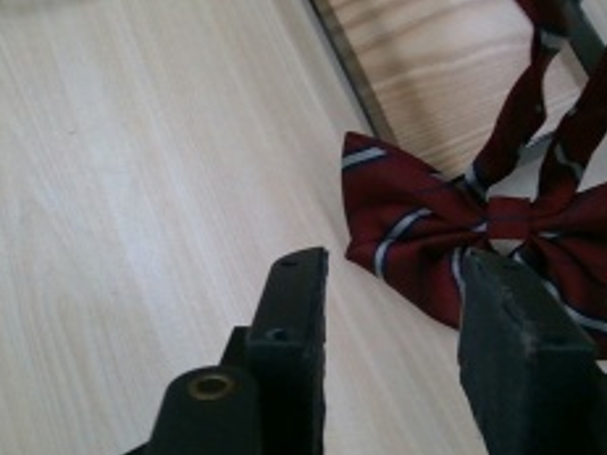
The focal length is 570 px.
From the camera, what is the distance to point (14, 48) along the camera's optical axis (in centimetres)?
29.7

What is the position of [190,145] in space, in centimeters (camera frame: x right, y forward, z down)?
(-5.3, 27.3, -3.8)

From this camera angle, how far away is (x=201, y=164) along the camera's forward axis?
0.271 metres

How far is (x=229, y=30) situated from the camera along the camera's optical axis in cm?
28.1

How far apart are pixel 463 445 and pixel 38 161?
23.5cm

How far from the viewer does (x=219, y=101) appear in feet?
0.904

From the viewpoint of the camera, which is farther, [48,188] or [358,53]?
[48,188]

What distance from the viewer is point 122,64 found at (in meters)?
0.287

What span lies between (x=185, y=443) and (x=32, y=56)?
0.936 feet

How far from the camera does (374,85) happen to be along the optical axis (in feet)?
0.839

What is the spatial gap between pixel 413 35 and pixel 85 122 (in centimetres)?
16.1

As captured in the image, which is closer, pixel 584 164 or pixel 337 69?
pixel 584 164

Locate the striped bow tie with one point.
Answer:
(524, 216)

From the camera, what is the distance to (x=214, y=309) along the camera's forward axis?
0.845 feet

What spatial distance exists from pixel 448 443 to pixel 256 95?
17.8cm

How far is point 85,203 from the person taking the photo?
0.276m

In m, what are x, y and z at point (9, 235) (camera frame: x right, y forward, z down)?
(-0.139, 0.279, 0.004)

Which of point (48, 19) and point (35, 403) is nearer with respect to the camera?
point (35, 403)
